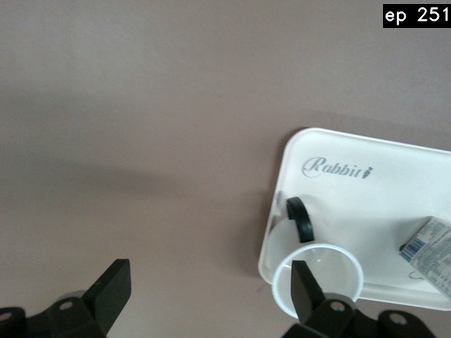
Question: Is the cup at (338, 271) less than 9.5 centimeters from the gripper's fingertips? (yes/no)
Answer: No

